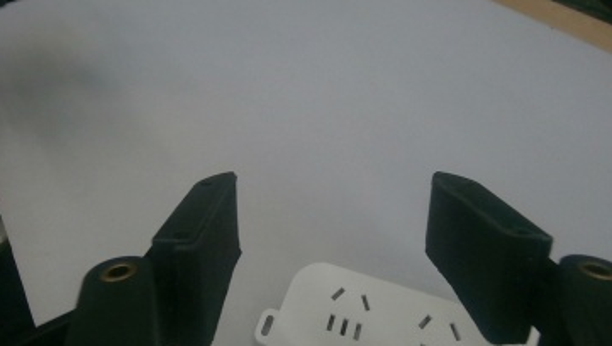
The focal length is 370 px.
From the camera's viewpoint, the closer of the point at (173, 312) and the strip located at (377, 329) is the point at (173, 312).
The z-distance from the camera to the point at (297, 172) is 10 inches.
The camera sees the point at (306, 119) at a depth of 12 inches.
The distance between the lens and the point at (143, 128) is 11 inches.
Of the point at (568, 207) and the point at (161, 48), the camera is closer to the point at (568, 207).
